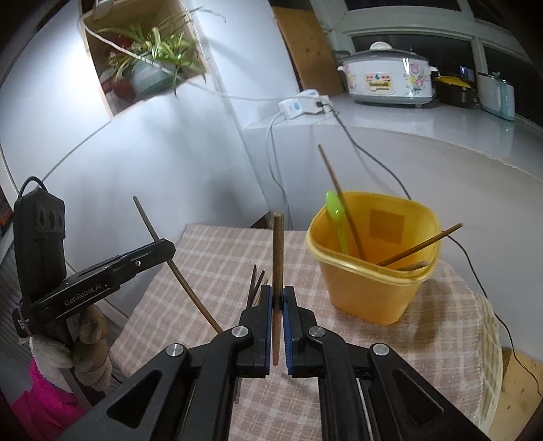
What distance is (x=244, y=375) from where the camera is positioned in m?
0.064

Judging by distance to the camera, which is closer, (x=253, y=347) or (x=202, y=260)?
(x=253, y=347)

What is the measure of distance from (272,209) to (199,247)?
0.331 meters

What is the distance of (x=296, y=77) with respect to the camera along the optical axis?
606mm

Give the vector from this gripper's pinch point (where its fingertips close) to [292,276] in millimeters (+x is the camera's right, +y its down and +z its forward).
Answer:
(32, 35, 227)

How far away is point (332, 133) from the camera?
1.200ft

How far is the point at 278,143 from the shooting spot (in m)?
0.500

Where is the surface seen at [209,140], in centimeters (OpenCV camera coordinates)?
(-17.8, -26.3, 51.8)

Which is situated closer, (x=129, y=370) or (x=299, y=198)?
(x=129, y=370)

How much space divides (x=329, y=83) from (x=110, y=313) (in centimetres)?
116.0

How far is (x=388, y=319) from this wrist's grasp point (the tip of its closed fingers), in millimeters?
189

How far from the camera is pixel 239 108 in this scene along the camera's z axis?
526 millimetres

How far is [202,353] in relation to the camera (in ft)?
0.224

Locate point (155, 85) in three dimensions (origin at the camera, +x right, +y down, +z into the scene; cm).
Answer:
(-28.1, -35.8, 34.2)

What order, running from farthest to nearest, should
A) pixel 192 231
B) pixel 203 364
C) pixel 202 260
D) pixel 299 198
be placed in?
1. pixel 299 198
2. pixel 192 231
3. pixel 202 260
4. pixel 203 364

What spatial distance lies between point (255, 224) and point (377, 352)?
716 mm

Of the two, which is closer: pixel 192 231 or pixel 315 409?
pixel 315 409

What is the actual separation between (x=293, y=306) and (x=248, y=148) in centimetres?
58.5

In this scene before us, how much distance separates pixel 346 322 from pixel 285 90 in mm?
716

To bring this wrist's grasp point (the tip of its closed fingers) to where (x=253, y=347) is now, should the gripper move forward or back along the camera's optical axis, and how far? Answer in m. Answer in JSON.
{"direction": "back", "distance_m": 0.058}

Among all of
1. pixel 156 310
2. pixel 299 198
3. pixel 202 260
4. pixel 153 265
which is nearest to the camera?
pixel 153 265

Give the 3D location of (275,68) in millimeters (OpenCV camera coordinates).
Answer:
(8, -563, 537)

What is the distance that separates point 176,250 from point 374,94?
2.161 feet

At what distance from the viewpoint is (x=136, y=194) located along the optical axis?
0.435 meters

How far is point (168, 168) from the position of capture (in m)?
0.470

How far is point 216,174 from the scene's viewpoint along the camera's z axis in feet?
1.881

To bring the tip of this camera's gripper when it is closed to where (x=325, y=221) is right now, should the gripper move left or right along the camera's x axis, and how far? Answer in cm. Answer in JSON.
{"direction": "right", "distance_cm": 6.1}
